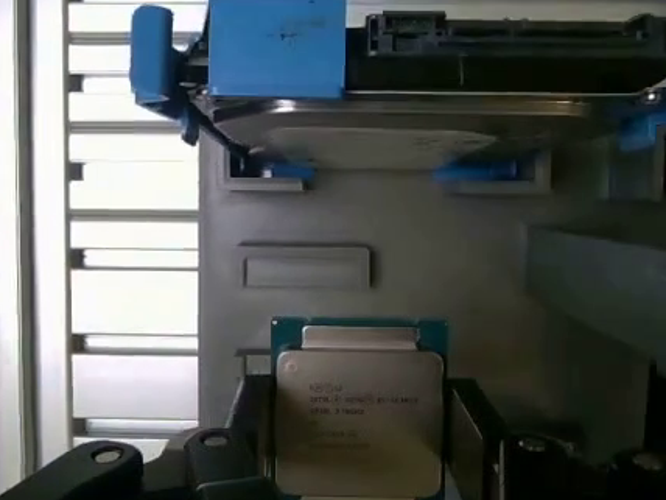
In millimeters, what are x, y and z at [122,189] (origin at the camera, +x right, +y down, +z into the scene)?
(-97, -28, 275)

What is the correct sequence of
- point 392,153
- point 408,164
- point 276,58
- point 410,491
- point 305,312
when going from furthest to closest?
point 305,312, point 408,164, point 392,153, point 410,491, point 276,58

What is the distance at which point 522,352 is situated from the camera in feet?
0.90

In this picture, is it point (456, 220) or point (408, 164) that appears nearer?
point (408, 164)

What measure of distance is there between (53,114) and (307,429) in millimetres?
205

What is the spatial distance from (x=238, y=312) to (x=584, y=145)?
6.55 inches

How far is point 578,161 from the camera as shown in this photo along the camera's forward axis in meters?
0.27

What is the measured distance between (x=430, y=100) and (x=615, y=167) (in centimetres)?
17.0

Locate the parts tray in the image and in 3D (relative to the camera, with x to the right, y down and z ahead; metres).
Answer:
(324, 206), at (-0.004, -0.019, 0.267)

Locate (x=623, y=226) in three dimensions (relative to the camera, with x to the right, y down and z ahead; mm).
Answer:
(125, -10, 268)

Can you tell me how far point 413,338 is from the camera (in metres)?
0.15

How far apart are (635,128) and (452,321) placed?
0.472 feet

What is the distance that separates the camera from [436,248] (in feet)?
0.89

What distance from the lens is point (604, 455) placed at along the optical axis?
0.912ft

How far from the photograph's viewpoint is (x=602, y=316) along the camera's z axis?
18.5 cm

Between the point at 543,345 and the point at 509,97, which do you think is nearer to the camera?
the point at 509,97

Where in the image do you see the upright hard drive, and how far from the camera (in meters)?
(433, 123), 0.141 meters

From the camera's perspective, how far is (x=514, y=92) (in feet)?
0.40

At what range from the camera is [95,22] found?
0.27 meters
